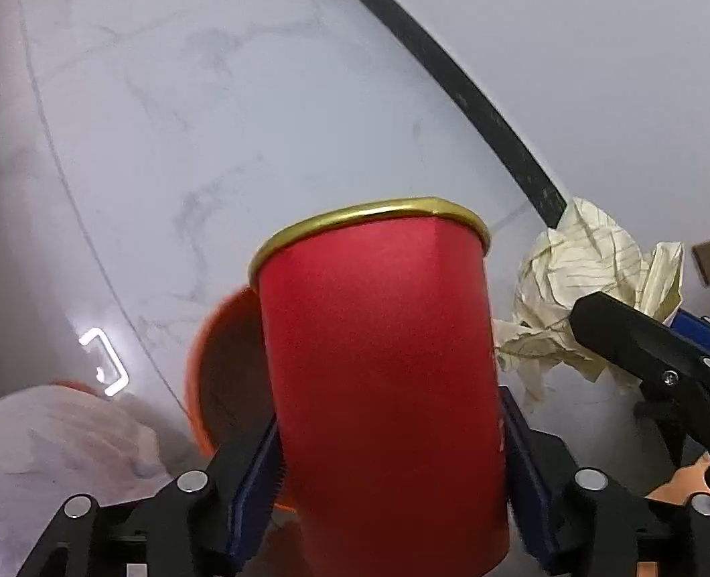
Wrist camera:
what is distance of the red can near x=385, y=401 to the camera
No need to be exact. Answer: 0.08 m
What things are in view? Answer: A red cup-like container with a gold rim, an orange round container, crumpled paper, a whitish bag-like item and black grippers are in view.
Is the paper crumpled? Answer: Yes, the paper is crumpled.
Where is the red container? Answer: The red container is between the gripper's jaws, above the orange container.
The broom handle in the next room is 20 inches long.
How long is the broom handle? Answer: The broom handle is 20 inches long.
